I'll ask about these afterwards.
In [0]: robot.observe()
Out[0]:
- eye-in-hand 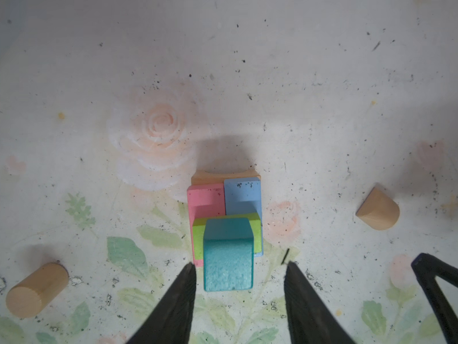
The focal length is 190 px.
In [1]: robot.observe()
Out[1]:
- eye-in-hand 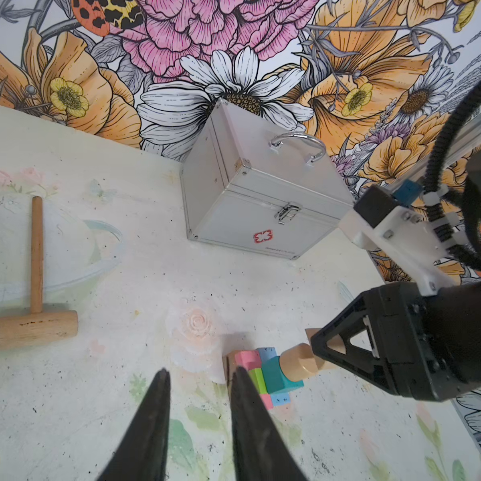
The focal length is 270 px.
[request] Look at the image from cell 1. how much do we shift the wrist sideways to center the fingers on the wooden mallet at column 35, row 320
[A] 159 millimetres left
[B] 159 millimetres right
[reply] [A] 159 millimetres left
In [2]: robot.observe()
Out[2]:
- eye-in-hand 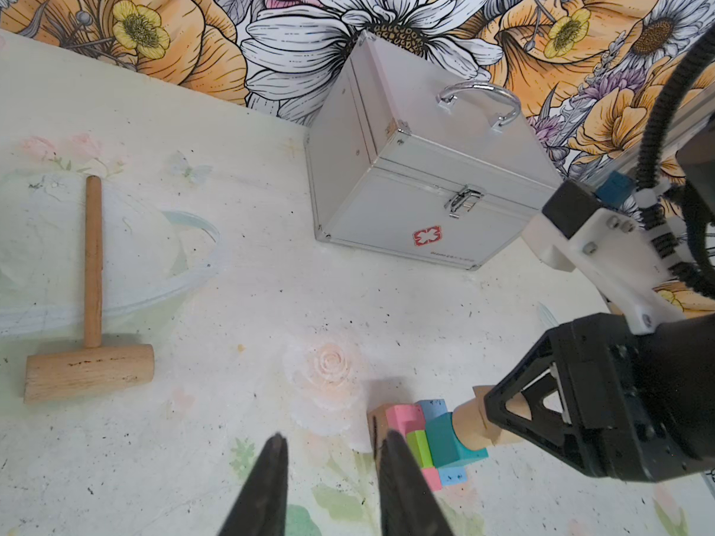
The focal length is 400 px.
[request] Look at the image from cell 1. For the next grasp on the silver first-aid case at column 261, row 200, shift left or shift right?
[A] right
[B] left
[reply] [A] right
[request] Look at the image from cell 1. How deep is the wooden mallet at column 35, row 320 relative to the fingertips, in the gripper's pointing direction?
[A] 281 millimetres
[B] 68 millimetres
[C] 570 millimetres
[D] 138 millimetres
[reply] [D] 138 millimetres
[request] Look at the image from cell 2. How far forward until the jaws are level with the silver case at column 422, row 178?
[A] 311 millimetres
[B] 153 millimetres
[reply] [A] 311 millimetres
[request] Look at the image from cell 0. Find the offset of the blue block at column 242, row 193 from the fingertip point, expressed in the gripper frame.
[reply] 3 millimetres right; 1 millimetre up; 65 millimetres forward
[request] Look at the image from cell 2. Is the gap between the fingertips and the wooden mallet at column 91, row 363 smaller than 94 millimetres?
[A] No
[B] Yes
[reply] [A] No
